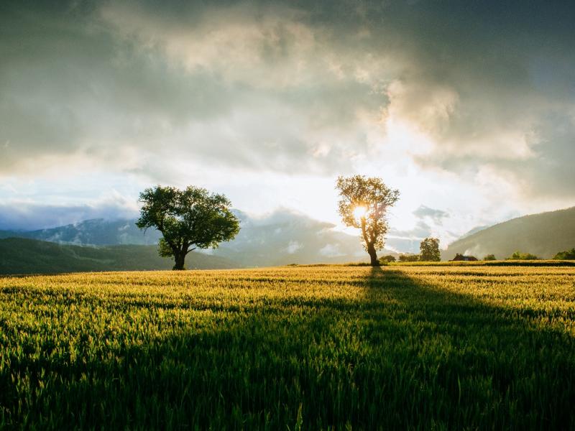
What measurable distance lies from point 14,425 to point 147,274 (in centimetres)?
2161

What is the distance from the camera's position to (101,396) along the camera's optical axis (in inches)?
97.6

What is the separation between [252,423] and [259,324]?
317cm

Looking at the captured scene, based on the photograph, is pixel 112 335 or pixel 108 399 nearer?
pixel 108 399

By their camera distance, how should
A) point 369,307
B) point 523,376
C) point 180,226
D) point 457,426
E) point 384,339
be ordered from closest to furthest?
point 457,426 → point 523,376 → point 384,339 → point 369,307 → point 180,226

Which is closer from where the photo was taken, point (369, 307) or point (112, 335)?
point (112, 335)

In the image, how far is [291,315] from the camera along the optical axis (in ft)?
19.8

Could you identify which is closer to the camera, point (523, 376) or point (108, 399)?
point (108, 399)

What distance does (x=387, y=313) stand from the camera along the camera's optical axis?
21.0 feet

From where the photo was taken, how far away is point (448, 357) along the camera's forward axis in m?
3.49

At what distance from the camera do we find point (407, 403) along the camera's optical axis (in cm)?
245

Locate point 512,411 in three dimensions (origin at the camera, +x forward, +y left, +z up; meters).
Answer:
(2.24, -1.75, -1.53)

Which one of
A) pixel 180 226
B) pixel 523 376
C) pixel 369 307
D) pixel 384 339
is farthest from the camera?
pixel 180 226

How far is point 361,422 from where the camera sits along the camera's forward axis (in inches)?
83.4

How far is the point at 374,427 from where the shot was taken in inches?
83.4

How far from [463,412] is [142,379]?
9.28ft

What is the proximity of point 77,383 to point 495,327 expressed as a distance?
6.43m

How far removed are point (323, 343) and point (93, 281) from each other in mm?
14516

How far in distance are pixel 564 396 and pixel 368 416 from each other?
1829mm

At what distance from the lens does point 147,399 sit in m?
2.34

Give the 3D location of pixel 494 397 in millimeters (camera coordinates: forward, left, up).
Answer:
(2525, -1824, -1602)

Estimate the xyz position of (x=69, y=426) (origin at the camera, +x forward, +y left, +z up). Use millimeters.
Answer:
(2041, 1550, -1499)

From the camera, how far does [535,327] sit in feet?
17.3
